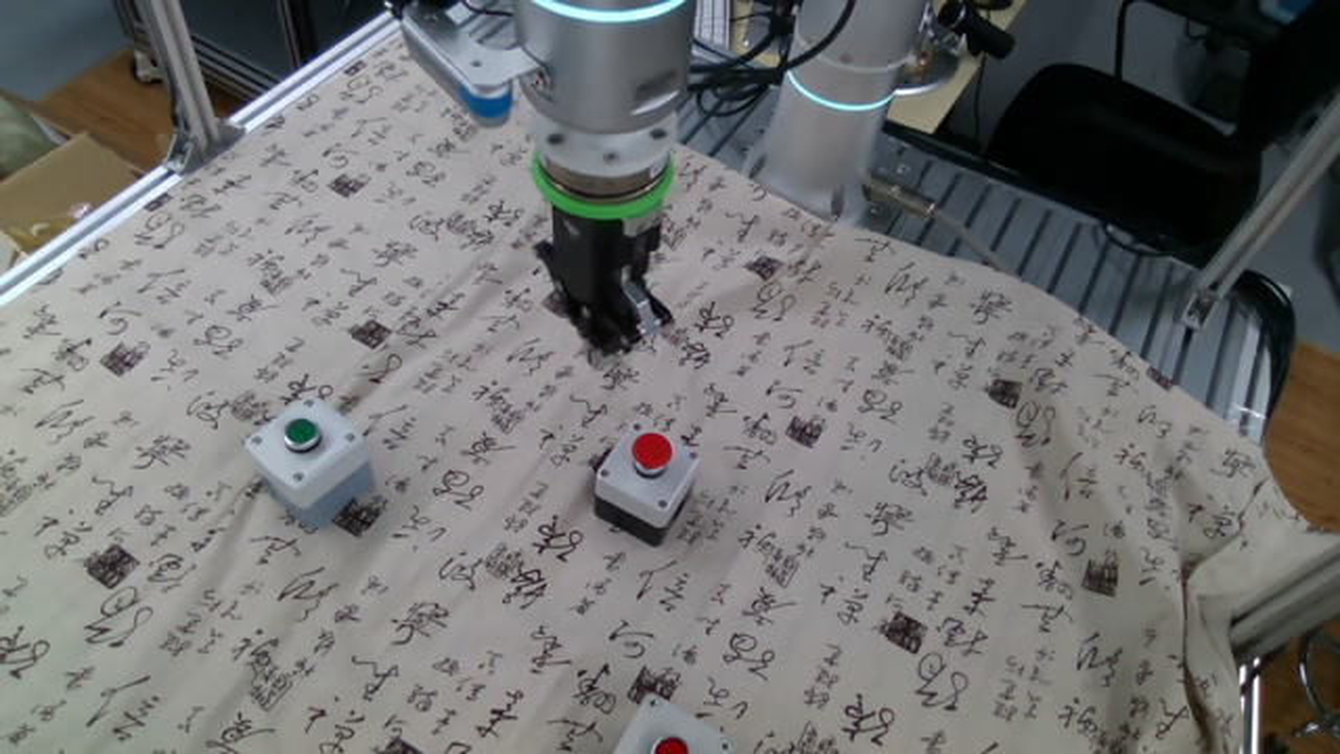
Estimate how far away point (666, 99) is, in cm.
52.4
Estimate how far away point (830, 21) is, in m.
0.957
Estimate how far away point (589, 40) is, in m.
0.485
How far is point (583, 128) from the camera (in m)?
0.522
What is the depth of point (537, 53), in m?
0.500
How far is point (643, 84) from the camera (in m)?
0.504
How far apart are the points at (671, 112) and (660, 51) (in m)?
0.046
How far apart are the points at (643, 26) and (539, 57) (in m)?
0.061
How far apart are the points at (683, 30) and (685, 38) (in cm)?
0.7
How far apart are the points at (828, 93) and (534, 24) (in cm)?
58.3
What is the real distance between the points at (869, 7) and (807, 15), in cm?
7.7
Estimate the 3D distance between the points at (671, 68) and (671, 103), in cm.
2.5
